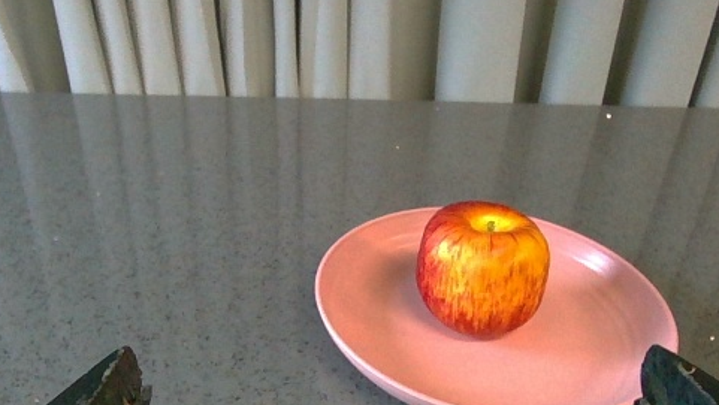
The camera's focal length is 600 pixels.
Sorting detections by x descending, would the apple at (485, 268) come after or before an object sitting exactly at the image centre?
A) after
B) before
B) before
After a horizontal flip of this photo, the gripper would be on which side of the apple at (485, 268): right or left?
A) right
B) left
A) right
